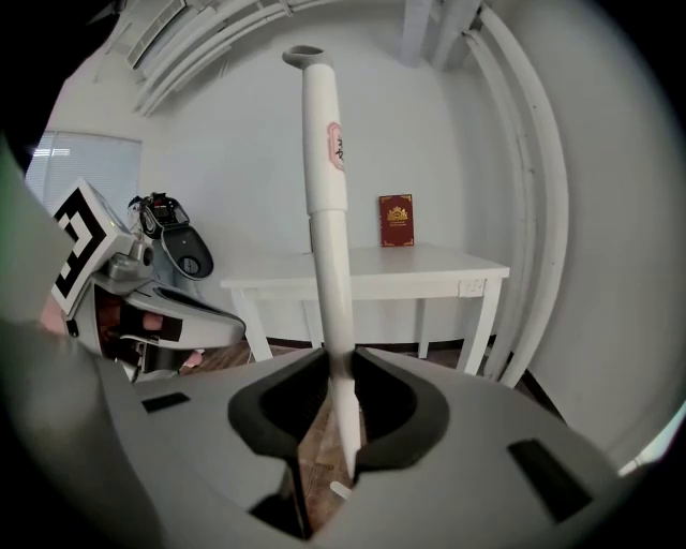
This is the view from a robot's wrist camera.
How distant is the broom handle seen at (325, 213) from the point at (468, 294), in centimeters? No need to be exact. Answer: 42 cm
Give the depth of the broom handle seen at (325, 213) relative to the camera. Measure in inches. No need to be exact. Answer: 4 in
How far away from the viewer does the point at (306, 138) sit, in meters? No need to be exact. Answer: 0.09 m
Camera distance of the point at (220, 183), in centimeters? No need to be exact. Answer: 99 cm
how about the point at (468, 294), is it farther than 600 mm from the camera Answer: no
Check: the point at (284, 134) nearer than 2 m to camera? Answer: yes
